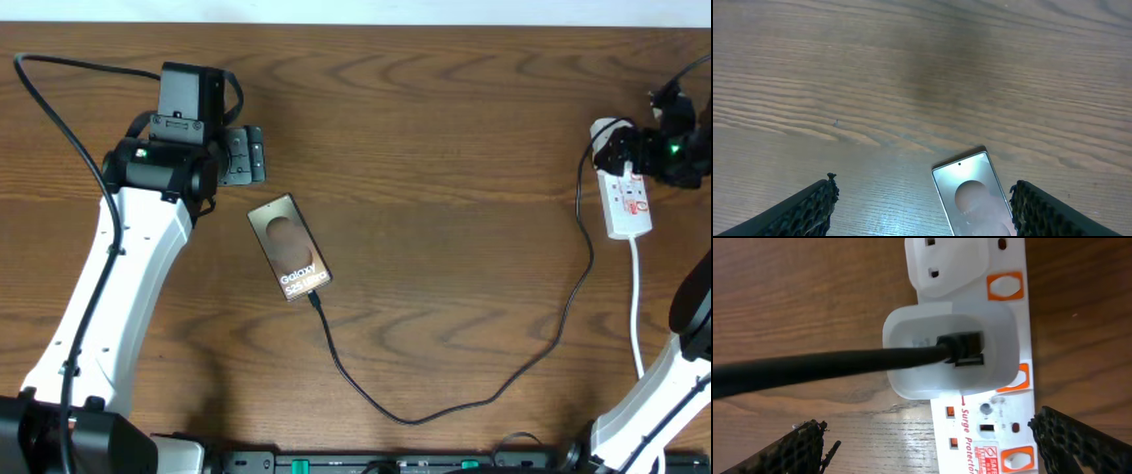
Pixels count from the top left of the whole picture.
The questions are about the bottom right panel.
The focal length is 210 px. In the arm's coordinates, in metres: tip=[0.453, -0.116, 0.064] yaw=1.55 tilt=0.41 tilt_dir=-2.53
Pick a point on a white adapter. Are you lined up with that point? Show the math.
White adapter: at (958, 380)
Where the gripper would land: (938, 400)
Gap right in the picture ~ 0.016 m
Gap up in the picture ~ 0.022 m
Picture right, in the arm's axes = (cos(yaw), sin(yaw)) = (cos(1.55), sin(1.55)) = (0.021, 1.000)
Picture up, in the arm's axes = (-sin(yaw), cos(yaw)) = (-1.000, 0.021)
Move = gap right * picture right + gap up * picture up = 0.016 * (0.021, 1.000) + 0.022 * (-1.000, 0.021) = (-0.022, 0.016) m
New position = tip + move = (0.453, -0.116) + (-0.022, 0.016) = (0.431, -0.100) m
Length of the move = sqrt((-0.022)**2 + 0.016**2) = 0.027 m
Lined up (within 0.02 m)? 0.027 >= 0.02, so no
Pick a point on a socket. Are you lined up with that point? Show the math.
Socket: at (1000, 427)
Where the gripper would land: (938, 400)
Gap right in the picture ~ 0.039 m
Gap up in the picture ~ -0.014 m
Picture right, in the arm's axes = (cos(yaw), sin(yaw)) = (cos(1.55), sin(1.55)) = (0.021, 1.000)
Picture up, in the arm's axes = (-sin(yaw), cos(yaw)) = (-1.000, 0.021)
Move = gap right * picture right + gap up * picture up = 0.039 * (0.021, 1.000) + (-0.014) * (-1.000, 0.021) = (0.015, 0.039) m
New position = tip + move = (0.453, -0.116) + (0.015, 0.039) = (0.468, -0.077) m
Length of the move = sqrt(0.015**2 + 0.039**2) = 0.042 m
Lined up (within 0.02 m)? 0.042 >= 0.02, so no
